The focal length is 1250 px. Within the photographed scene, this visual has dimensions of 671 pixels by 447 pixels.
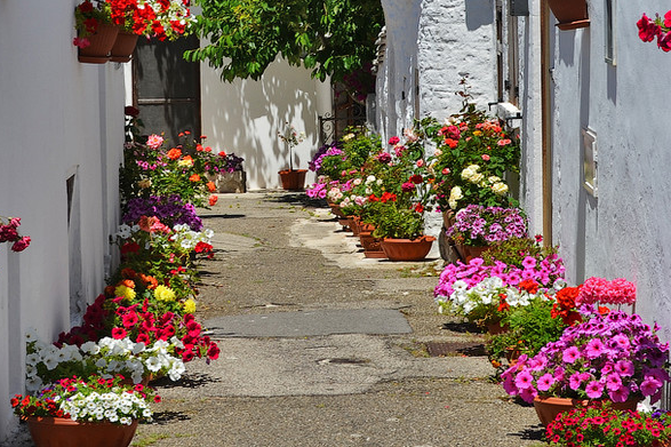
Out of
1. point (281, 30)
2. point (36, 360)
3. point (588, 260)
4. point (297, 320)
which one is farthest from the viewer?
point (281, 30)

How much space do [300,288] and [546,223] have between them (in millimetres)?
2891

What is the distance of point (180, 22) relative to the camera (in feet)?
32.9

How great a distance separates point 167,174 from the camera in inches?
587

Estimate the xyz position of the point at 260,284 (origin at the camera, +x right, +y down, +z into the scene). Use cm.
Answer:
(-81, 65, 1338)

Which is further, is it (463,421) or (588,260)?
(588,260)

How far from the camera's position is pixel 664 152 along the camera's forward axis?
685 cm

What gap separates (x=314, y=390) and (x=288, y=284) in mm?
4705

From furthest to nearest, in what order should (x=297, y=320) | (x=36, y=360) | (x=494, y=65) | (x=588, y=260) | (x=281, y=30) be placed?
(x=281, y=30), (x=494, y=65), (x=297, y=320), (x=588, y=260), (x=36, y=360)

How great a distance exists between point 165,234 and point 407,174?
3657 millimetres

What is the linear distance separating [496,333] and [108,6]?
13.1ft

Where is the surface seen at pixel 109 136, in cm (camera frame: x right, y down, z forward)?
(-228, -88, 1248)

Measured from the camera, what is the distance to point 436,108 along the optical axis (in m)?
15.1

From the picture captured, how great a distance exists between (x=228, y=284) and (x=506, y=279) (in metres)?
4.42

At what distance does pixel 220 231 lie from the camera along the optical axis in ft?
58.7

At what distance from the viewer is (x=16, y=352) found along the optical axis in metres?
7.30

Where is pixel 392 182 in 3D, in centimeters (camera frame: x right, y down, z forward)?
(72, -52, 1567)

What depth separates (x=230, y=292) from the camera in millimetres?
12920

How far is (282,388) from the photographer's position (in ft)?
28.7

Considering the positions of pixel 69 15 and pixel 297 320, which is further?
pixel 297 320

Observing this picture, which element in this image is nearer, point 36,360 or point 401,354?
point 36,360

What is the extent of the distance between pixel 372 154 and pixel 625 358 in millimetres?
12002

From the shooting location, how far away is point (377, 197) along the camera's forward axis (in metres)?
15.5
